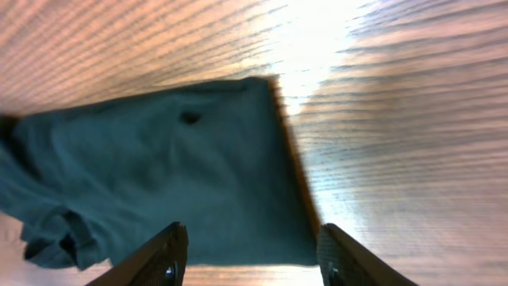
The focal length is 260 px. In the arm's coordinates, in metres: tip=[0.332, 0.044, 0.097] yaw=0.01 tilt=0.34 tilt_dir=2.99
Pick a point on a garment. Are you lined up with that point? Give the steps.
Garment: pixel (122, 166)
Where the gripper would land: (299, 139)
Offset right in the picture ≈ -0.142 m
Offset up in the picture ≈ -0.033 m
Picture right, in the arm's axes = (cos(yaw), sin(yaw)) = (cos(0.01), sin(0.01)) = (1.000, 0.010)
Picture up, in the arm's axes = (-sin(yaw), cos(yaw)) = (-0.010, 1.000)
Move = offset right * picture right + offset up * picture up = -0.142 * (1.000, 0.010) + (-0.033) * (-0.010, 1.000) = (-0.142, -0.034) m
New position = tip + move = (0.332, 0.044) + (-0.142, -0.034) = (0.190, 0.010) m
Distance to move = sqrt((-0.142)^2 + (-0.034)^2) = 0.146 m
Lined up (within 0.02 m)? 0.146 >= 0.02, so no
